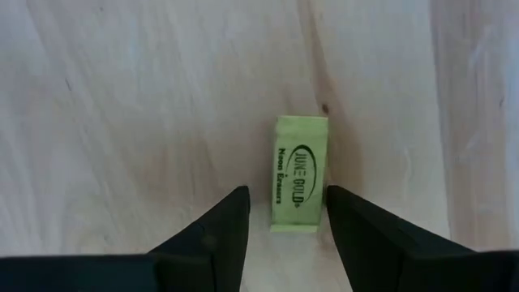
[INFO] viewer distance to the small yellow-green eraser: 9.8 centimeters.
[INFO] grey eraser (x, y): Can't see any grey eraser.
